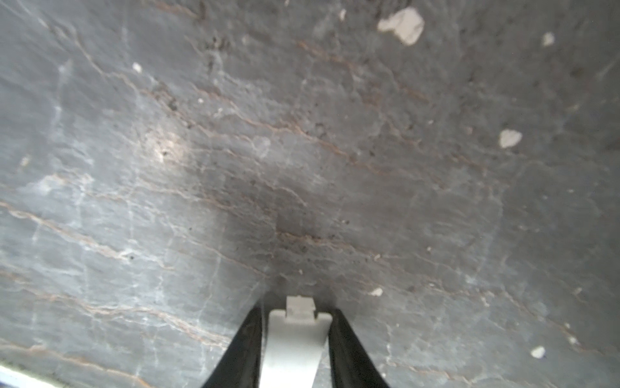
At what distance from the camera does the spot at x=466, y=206 appear, in cm?

around 8.3cm

What's the distance from my viewpoint to the spot at x=61, y=335, in cm?

around 9.4cm

The white battery cover at x=292, y=346 closer than the spot at x=135, y=19?

no

What distance is the spot at x=400, y=89 from the camera at, in cm?

around 6.9cm

Measure the straight-line distance from the spot at x=237, y=231 to the white battery cover at x=292, y=346. (Unit: cm)

around 5.3cm

Checking: how far is the spot at x=237, y=231 from my camera right now, in cm?

around 8.2cm

